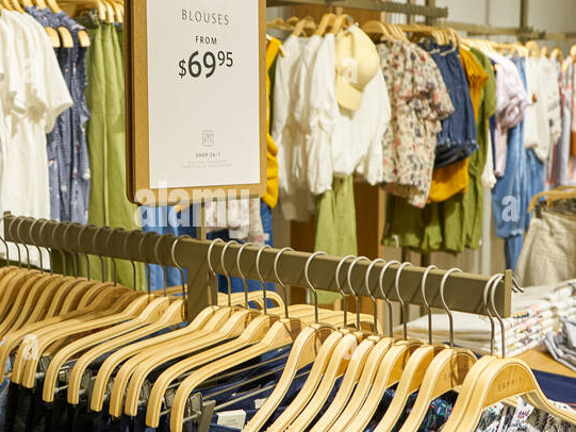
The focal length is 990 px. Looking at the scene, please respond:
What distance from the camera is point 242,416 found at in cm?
136

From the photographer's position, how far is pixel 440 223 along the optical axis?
16.7 ft

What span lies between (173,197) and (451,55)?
3.46 meters

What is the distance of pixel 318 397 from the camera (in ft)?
4.35

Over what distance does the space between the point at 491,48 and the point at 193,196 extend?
162 inches

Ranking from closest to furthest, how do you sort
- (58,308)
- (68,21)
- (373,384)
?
(373,384)
(58,308)
(68,21)

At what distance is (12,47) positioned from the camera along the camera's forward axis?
295cm

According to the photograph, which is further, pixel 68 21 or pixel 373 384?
pixel 68 21

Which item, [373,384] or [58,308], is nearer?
[373,384]

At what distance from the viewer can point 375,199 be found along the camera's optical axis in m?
5.12

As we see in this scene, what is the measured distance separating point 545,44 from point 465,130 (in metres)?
3.01

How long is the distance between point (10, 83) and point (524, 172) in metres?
3.40

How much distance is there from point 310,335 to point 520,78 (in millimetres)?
4297

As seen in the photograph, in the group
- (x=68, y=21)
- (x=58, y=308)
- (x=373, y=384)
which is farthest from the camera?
(x=68, y=21)

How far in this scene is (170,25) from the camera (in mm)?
1608

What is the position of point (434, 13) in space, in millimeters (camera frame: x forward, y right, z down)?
(5273, 752, -1048)

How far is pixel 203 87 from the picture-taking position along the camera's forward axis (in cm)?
169

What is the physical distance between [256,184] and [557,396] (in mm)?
931

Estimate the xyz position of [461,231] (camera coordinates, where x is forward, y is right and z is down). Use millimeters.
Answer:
(5064, 862, 81)

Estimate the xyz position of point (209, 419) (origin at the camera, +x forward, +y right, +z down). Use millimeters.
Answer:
(1300, -105, 272)

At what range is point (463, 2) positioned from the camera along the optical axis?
6.63m

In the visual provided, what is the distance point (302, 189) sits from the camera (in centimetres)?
424
